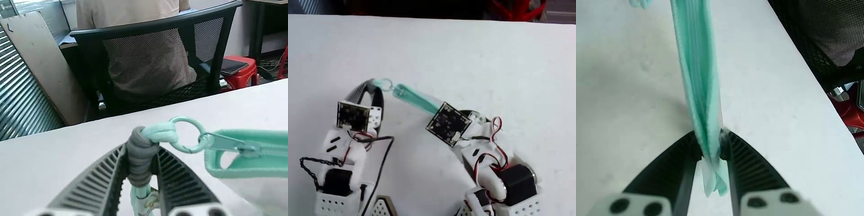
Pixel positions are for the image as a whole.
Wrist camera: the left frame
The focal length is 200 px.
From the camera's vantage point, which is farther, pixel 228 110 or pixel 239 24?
pixel 239 24

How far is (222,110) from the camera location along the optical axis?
17.33 inches

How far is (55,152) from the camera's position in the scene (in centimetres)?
46.1

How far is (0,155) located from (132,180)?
0.52 meters

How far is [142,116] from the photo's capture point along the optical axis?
19.35 inches

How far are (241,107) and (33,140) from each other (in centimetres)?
51.1

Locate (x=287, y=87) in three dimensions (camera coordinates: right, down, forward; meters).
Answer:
(0.320, -0.051, 0.453)

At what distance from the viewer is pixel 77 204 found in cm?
8.2

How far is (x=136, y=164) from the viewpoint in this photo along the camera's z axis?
12.3 cm

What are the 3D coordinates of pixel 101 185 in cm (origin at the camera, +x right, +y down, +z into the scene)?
(-1.9, 3.4, 9.3)

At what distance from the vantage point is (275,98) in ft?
1.42

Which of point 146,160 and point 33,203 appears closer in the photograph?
point 146,160

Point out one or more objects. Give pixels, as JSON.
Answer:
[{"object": "grey cord", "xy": [137, 167]}, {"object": "zip puller", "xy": [227, 143]}]

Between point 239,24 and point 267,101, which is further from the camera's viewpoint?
point 239,24

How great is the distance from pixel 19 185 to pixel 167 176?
412mm

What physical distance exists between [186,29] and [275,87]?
0.31 metres

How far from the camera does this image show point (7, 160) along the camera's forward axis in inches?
19.06

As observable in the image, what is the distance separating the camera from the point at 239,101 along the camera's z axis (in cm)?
45.4
